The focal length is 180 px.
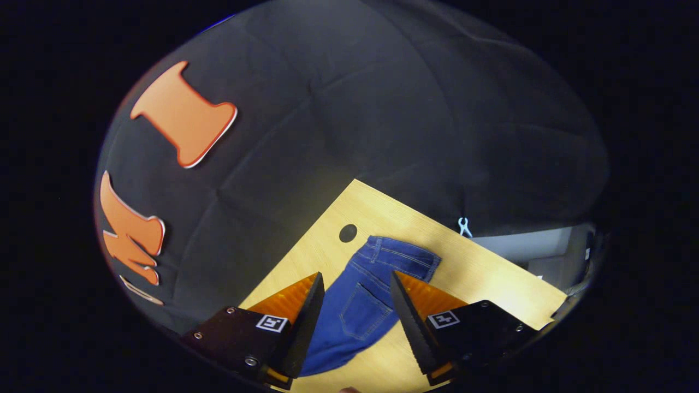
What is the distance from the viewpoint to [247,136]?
30.4 cm

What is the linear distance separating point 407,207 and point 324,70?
42.3 centimetres

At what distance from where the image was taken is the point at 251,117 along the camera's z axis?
0.942 ft

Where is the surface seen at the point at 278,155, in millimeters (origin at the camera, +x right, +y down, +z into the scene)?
(-166, -119, 371)

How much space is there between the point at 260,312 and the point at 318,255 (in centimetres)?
38.5

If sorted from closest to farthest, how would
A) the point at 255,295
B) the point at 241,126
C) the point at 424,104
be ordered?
the point at 241,126, the point at 424,104, the point at 255,295

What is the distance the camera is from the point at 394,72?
1.024ft

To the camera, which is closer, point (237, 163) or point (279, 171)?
point (237, 163)

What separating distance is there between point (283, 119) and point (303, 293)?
37.9 cm

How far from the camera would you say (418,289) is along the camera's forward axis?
103 millimetres

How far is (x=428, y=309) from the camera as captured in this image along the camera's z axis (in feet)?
0.25

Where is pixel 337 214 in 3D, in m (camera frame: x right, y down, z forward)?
(-0.039, 0.045, 0.511)

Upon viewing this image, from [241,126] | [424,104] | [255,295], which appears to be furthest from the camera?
[255,295]

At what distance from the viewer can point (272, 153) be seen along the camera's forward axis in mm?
358

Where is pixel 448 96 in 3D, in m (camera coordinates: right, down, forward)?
(0.259, -0.313, 0.333)

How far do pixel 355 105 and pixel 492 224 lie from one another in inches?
35.29

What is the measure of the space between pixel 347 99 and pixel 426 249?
1.416 feet

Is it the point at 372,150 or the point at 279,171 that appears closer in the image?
the point at 279,171

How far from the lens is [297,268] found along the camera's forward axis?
0.46 m

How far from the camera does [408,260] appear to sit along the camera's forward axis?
295mm

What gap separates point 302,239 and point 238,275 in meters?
0.27

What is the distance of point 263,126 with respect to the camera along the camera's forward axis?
315mm

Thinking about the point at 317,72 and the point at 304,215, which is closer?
the point at 317,72
